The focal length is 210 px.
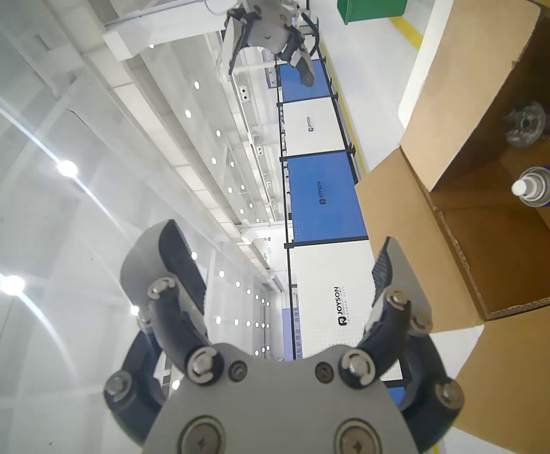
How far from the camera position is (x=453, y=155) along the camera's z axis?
0.826 feet

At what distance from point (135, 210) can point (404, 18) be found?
8.47m

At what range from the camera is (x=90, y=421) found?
4.85 metres

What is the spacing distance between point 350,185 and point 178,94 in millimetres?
8271

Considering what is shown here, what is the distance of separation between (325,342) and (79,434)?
7.47 metres

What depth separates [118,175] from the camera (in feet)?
22.02

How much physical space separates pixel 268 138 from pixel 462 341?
10420mm

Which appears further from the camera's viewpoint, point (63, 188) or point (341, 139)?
point (63, 188)

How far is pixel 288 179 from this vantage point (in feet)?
9.79

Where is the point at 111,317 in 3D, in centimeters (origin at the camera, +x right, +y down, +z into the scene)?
(-514.2, 271.0, 591.8)

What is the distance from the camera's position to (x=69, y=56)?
16.973ft

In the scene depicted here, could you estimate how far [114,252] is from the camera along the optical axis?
6.36 meters

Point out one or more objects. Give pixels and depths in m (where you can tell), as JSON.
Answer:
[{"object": "can", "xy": [533, 186]}, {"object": "box", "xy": [464, 181], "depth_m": 0.320}]

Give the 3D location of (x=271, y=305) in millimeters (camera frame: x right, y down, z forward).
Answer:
(-524, 4485, 11746)

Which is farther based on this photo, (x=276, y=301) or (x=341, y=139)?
(x=276, y=301)

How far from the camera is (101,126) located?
631.1cm

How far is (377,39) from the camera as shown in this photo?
189.5 cm

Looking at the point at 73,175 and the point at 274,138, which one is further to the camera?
the point at 274,138
